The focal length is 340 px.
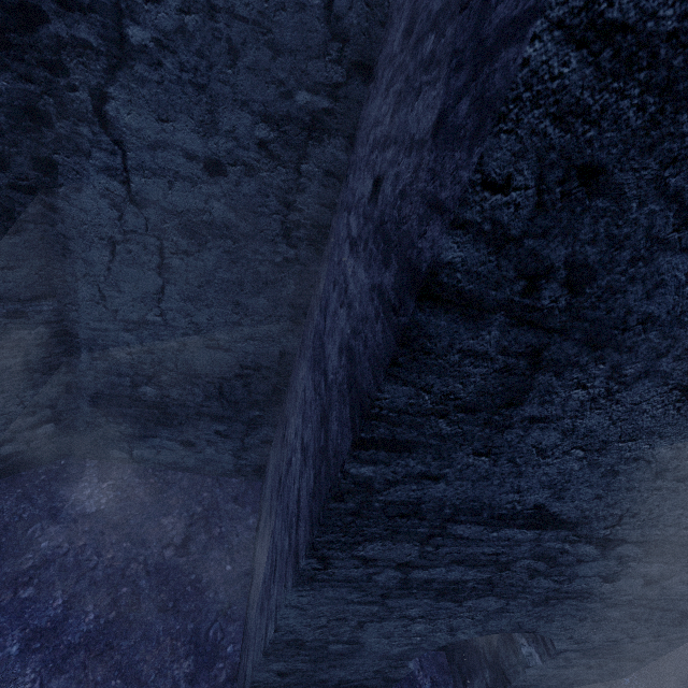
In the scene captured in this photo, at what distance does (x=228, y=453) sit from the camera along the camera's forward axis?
15.3ft

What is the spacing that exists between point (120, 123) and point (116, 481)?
4.06 m

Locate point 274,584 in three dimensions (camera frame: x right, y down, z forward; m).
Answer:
(-0.46, 1.60, 2.29)

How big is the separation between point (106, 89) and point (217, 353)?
2.43 meters

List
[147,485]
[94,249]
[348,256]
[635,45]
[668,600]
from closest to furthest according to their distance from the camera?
[635,45] → [348,256] → [668,600] → [94,249] → [147,485]

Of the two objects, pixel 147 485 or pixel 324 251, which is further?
pixel 147 485

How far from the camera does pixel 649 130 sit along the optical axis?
81cm

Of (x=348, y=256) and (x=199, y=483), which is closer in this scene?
(x=348, y=256)

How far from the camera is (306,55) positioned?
8.62 ft

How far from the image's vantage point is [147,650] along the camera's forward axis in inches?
125

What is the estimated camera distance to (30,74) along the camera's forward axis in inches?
99.7

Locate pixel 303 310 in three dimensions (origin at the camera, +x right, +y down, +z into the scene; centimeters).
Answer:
(-43, -36, 369)

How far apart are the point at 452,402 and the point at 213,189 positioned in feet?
9.39

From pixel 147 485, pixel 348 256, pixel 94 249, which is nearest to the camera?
pixel 348 256

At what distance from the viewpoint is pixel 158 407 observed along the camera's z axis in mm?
4199

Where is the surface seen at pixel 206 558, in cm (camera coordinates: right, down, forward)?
(-158, 248, 398)

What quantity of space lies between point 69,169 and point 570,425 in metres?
3.93

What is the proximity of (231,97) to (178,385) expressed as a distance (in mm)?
2977

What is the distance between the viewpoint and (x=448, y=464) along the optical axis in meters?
1.37

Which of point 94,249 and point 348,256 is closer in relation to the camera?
point 348,256

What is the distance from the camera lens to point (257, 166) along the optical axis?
2975mm

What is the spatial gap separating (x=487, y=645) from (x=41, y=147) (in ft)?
19.4

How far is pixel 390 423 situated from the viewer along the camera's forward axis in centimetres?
122
